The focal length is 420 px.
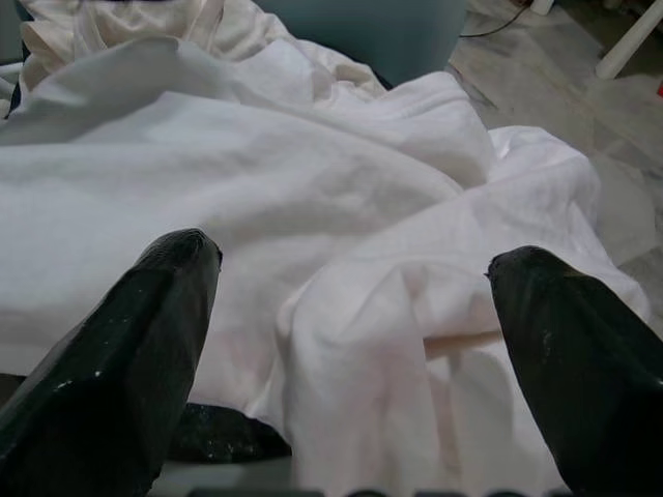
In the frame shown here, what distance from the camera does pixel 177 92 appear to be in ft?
0.634

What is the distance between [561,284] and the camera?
0.248ft

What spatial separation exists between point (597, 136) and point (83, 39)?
142.2 cm

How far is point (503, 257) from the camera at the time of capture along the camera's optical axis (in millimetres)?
100

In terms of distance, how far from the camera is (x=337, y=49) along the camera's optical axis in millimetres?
387

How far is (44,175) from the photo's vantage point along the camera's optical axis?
144mm

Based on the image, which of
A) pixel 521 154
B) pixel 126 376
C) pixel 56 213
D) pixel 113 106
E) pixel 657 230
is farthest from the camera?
pixel 657 230

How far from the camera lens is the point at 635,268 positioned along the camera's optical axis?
3.370 feet

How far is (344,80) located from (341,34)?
88mm

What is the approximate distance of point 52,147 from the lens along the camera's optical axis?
0.151m

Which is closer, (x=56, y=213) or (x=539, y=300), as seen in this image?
(x=539, y=300)

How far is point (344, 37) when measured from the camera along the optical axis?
0.380m

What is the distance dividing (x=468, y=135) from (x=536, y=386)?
0.152m

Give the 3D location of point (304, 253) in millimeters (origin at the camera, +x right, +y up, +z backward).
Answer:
(-11, -2, -165)

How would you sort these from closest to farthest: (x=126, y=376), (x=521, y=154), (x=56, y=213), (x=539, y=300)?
(x=126, y=376), (x=539, y=300), (x=56, y=213), (x=521, y=154)

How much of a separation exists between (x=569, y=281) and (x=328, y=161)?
0.370 ft

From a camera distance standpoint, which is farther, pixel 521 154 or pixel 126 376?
pixel 521 154

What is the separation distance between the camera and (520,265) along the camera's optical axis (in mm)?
90

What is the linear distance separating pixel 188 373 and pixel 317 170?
10.6 cm

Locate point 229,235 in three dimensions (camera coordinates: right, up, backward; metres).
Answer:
(-0.037, 0.004, -0.153)

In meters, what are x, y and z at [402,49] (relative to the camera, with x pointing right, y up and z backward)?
(0.068, 0.191, -0.402)

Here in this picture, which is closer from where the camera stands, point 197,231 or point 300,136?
point 197,231

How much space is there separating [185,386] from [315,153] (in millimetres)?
113
